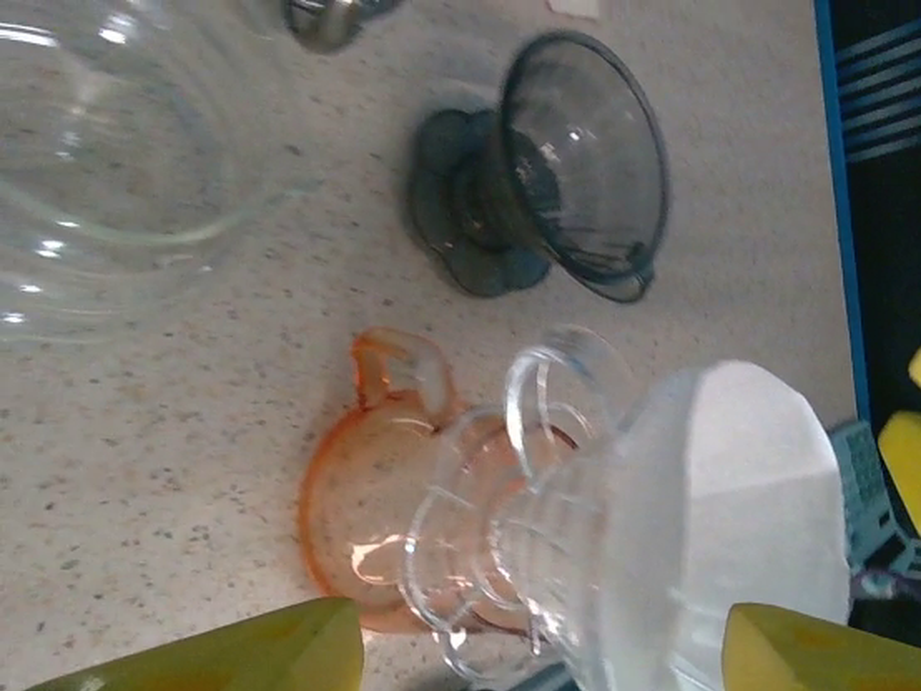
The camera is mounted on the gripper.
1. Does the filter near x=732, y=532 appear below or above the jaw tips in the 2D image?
above
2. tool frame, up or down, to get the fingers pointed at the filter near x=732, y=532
down
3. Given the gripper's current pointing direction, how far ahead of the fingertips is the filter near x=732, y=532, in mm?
51
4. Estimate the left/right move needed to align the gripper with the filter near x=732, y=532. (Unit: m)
right: 0.044
